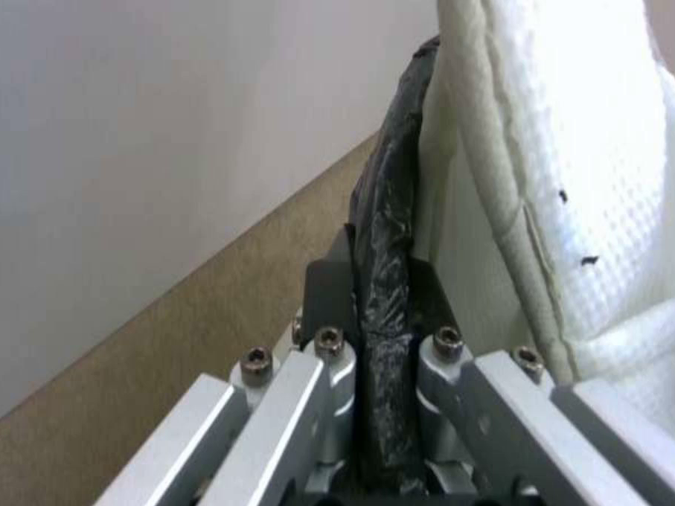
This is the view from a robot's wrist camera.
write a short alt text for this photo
a robot gripper pinches crinkled black plastic beside a quilted white fabric item.

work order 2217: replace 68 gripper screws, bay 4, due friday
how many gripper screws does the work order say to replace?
the work order says to replace 68 gripper screws.

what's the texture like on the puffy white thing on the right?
small dimpled, waffle-like grid

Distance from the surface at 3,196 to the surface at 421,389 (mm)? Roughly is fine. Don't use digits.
three hundred nine millimetres

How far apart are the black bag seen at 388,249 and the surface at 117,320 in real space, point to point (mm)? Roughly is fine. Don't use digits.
four hundred four millimetres

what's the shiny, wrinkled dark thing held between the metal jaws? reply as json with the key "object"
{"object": "black plastic bag"}

